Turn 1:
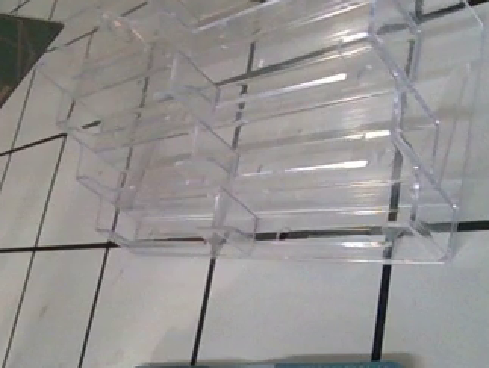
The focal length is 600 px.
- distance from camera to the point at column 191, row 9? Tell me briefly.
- 42 cm from the camera.
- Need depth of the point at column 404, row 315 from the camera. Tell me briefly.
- Depth: 24 cm.
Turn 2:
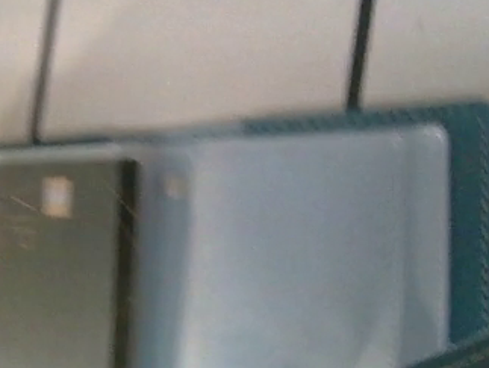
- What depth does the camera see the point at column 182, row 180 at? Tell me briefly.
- About 16 cm.
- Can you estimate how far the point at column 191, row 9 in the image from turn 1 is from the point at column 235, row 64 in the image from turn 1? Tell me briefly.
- Around 8 cm.
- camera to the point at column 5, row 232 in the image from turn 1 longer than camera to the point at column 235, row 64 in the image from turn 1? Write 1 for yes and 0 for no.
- 1
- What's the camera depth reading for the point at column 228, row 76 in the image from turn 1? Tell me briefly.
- 36 cm from the camera.
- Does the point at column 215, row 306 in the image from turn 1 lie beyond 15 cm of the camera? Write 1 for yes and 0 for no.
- 1
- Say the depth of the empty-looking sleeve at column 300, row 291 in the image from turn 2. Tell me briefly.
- Looks like 14 cm.
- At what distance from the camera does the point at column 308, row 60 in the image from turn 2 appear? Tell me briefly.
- Its depth is about 16 cm.
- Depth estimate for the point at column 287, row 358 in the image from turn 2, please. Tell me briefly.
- About 14 cm from the camera.
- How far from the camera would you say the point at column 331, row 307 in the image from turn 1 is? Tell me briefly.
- About 26 cm.
